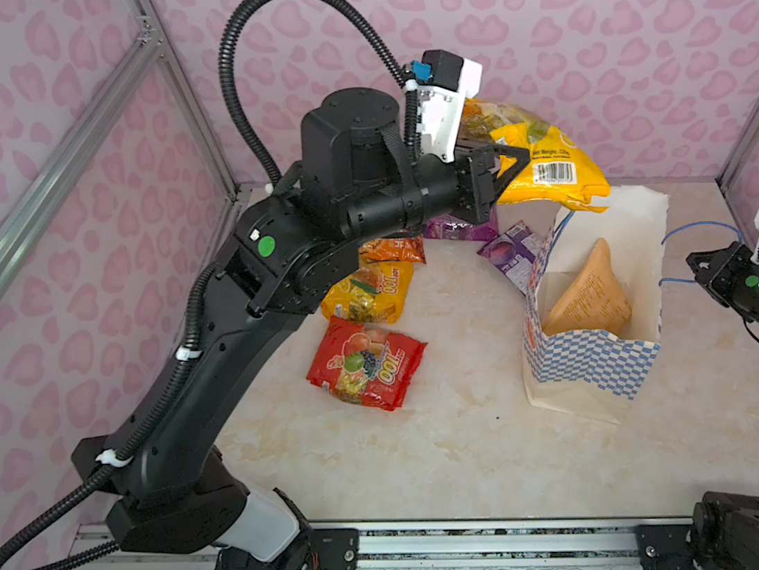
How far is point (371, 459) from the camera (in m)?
0.84
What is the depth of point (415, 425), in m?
0.87
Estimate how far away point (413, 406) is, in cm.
89.9
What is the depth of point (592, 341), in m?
0.71
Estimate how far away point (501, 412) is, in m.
0.89
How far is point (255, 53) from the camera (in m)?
0.99
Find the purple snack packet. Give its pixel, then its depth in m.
(516, 251), 1.067 m
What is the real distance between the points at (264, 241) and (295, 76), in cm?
74.9
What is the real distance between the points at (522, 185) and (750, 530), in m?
0.49
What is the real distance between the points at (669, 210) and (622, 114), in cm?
38.3
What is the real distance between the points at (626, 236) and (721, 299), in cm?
30.6
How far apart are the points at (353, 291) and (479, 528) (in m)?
0.44
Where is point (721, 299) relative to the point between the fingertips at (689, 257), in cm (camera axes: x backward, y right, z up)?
8.7, -0.1, -4.8
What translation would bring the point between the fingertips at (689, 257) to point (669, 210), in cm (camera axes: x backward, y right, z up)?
-7.9, 0.4, 7.0
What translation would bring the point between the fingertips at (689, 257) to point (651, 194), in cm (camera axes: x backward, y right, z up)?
-11.4, -1.0, 9.7
